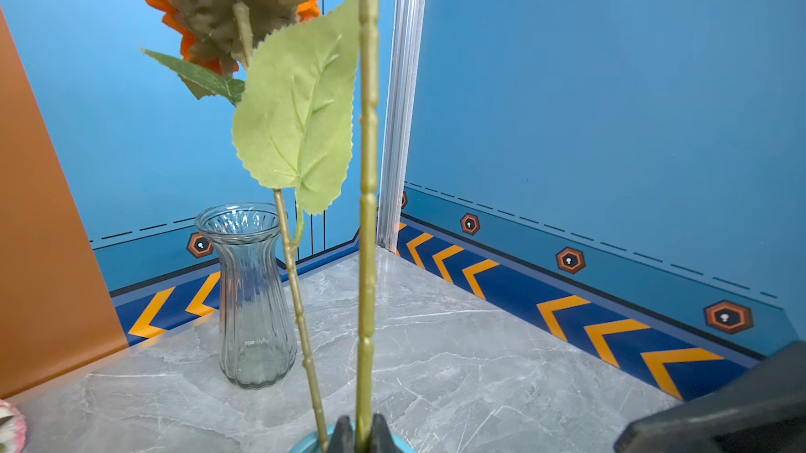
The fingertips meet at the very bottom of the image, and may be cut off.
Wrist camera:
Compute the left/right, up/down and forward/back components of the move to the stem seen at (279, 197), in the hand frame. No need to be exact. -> Move the gripper 0.04 meters left, 0.05 meters up and 0.08 meters forward.
